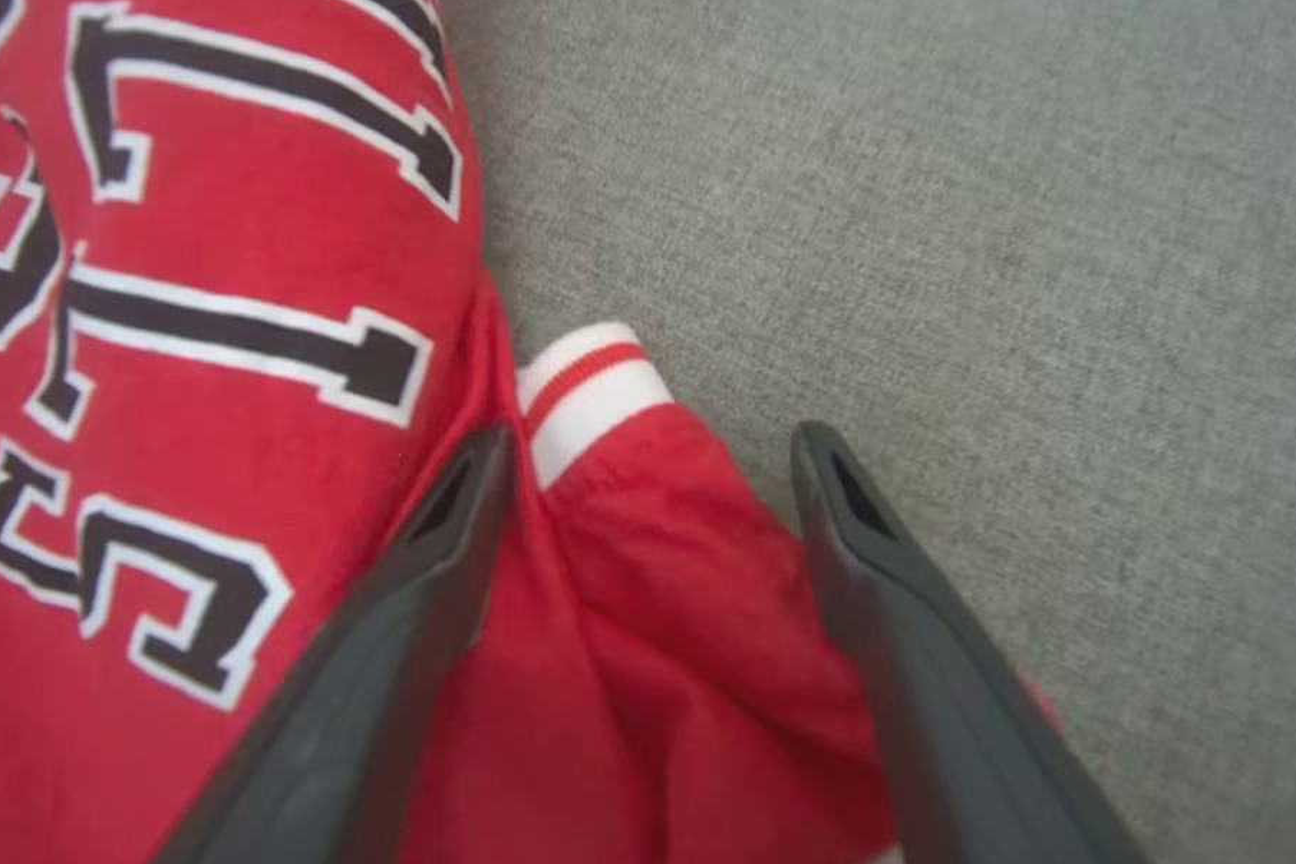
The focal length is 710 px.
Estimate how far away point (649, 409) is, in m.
0.09
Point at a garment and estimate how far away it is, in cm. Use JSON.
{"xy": [135, 363], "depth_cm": 7.8}
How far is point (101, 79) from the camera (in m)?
0.08
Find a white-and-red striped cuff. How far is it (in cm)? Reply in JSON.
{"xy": [589, 382], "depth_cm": 9.5}
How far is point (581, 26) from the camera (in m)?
0.13
